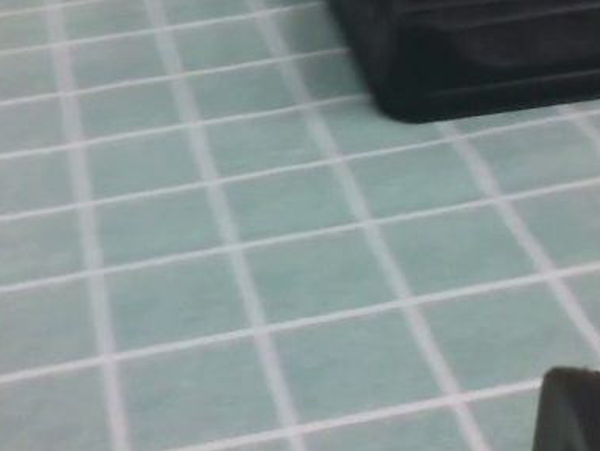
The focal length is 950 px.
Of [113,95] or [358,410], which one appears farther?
[113,95]

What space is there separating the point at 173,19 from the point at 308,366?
0.25m

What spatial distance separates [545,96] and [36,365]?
0.23 meters

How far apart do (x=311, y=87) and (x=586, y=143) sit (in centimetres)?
11.9

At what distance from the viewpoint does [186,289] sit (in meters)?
0.33

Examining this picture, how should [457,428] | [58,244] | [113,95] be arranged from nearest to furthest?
[457,428] → [58,244] → [113,95]

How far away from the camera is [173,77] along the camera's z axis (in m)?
0.44

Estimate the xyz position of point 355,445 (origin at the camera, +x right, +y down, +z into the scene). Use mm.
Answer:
(16, 63, 275)

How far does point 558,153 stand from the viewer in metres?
0.37

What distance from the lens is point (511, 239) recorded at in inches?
13.29

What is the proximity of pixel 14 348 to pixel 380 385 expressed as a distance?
0.401 ft

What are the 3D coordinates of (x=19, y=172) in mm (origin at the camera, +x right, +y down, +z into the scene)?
(-117, -22, 391)

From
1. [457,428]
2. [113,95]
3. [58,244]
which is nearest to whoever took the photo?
[457,428]

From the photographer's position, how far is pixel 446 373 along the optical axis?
0.961 ft

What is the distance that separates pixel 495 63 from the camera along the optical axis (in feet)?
1.27

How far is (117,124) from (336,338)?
0.533 ft

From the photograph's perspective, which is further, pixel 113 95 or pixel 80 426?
pixel 113 95

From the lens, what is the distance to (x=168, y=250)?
346 mm

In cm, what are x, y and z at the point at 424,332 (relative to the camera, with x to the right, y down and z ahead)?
(4.0, 3.4, 30.7)

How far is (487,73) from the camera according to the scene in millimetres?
389

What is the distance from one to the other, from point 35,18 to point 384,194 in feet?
0.79

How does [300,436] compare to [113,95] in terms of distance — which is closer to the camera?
[300,436]

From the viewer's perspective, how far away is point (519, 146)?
0.38m
